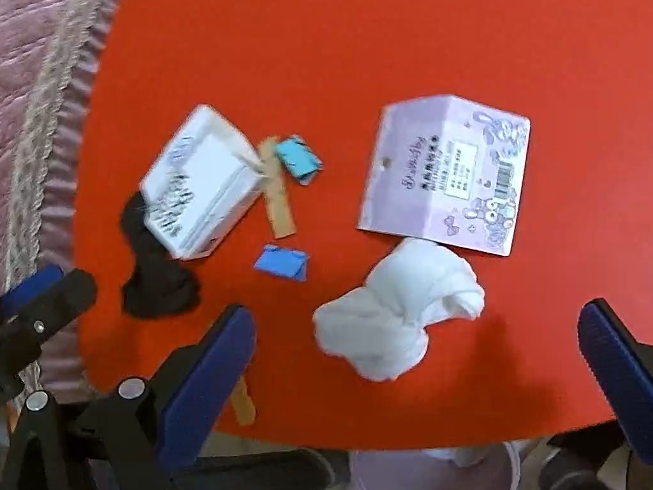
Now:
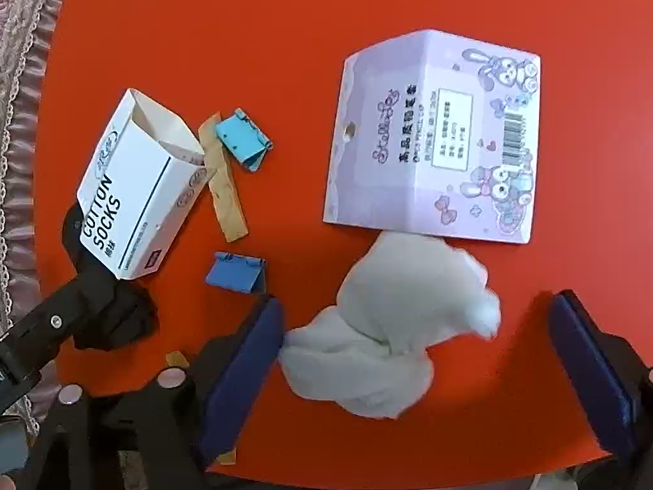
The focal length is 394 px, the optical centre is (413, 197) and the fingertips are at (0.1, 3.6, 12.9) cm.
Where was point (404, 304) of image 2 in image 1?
[416, 290]
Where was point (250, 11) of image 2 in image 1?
[306, 54]
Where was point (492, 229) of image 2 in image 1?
[482, 243]
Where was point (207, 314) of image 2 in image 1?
[248, 295]
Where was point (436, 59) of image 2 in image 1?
[454, 118]
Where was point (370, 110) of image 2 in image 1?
[402, 150]
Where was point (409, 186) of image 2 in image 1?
[426, 207]
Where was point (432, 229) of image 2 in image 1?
[440, 238]
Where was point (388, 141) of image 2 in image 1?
[415, 174]
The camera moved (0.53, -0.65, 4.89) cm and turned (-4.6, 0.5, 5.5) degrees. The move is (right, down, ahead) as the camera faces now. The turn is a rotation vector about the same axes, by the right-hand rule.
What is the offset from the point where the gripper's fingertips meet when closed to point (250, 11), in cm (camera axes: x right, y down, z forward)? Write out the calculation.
Match in image 1: (306, 54)
Lens distortion: too large to triangulate
Depth by eye ~ 16.5 cm
Right of the camera ~ -8.0 cm
Down from the camera ~ -9.1 cm
From the fingertips = (right, down, depth) - fingertips = (-8.0, -9.1, 16.5) - (0.1, 3.6, 12.9) = (-8.1, -12.7, 3.6) cm
Between the fingers? no
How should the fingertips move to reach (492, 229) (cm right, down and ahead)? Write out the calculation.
Match in image 1: (482, 243)
Lens distortion: small
With the camera's turn undone = (482, 243) rotated by (4.6, -0.5, -5.5) degrees = (481, 205)
Parallax in y = 205 - 229 = -24 px
Pixels from centre = 205 - 197 = 8 px
Depth = (focal length * move down - pixels from centre * move ahead) / parallax = (394 * (-0.65) - 8 * 4.89) / (-24) = (-256.1 - 39.12) / (-24) = -295.22 / (-24) = 12.3 cm
Right of the camera = (x - centre x) * depth / focal length = (492 - 413) * 12.3 / 394 = 2.5 cm
Down from the camera = (y - centre y) * depth / focal length = (229 - 197) * 12.3 / 394 = 1.0 cm
From the fingertips = (right, down, depth) - fingertips = (2.5, 1.0, 12.3) - (0.1, 3.6, 12.9) = (2.4, -2.6, -0.6) cm
Between the fingers? no
